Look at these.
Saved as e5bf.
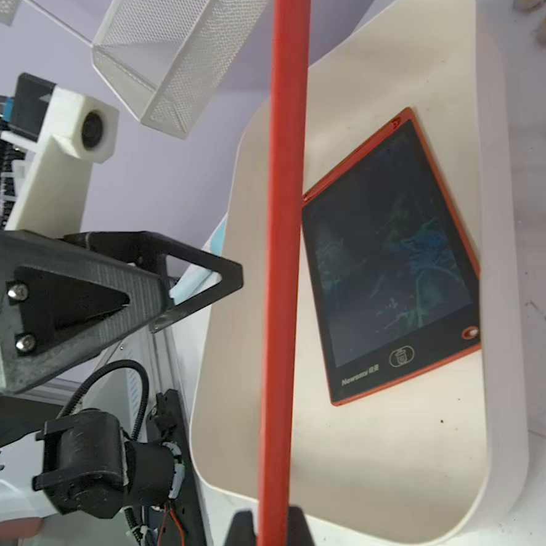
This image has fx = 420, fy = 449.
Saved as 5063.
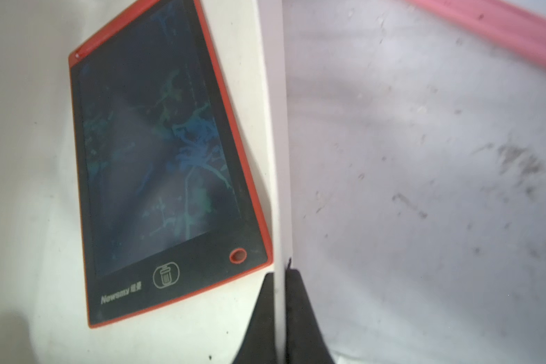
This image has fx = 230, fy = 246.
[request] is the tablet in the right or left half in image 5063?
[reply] left
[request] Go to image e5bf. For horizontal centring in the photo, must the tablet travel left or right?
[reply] left
